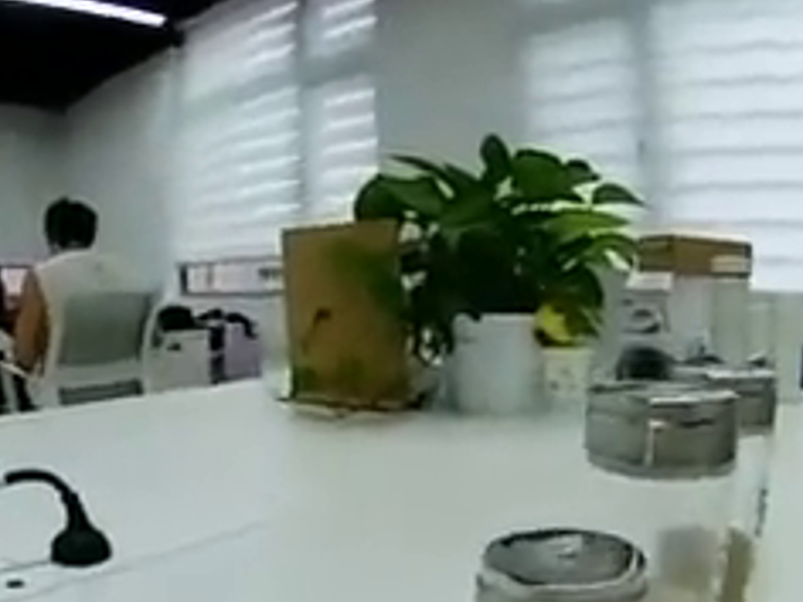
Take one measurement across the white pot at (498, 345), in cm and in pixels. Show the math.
True size ≈ 11.3 cm
Edge pixels: (450, 363), (539, 363)
Apparent size = 539 − 450 = 89 px
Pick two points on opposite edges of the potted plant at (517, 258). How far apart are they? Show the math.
True size ≈ 29.3 cm
Edge pixels: (407, 307), (620, 214)
Apparent size = √((620 − 407)² + (307 − 214)²) = 232 px
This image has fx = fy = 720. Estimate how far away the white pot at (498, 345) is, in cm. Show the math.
Distance = focal length × true size ÷ apparent size = 720 × 11.3 ÷ 89 = 91.4 cm
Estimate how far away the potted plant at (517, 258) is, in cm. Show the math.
Distance = focal length × true size ÷ apparent size = 720 × 29.3 ÷ 232 = 90.9 cm
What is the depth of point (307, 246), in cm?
99.3
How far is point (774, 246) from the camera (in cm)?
203.7
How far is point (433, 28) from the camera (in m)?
2.815
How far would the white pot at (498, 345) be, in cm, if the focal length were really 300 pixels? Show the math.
Distance = focal length × true size ÷ apparent size = 300 × 11.3 ÷ 89 = 38.1 cm
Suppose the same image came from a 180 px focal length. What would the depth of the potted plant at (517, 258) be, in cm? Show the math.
Distance = focal length × true size ÷ apparent size = 180 × 29.3 ÷ 232 = 22.7 cm
